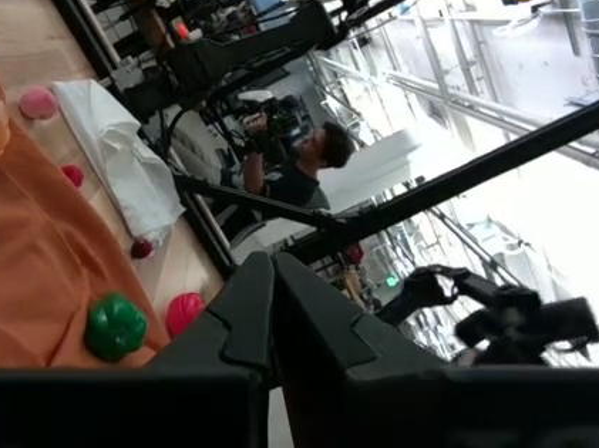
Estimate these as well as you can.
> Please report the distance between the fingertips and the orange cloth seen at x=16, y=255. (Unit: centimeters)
27.0 cm
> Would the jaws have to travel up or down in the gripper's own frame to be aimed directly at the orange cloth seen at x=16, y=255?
down
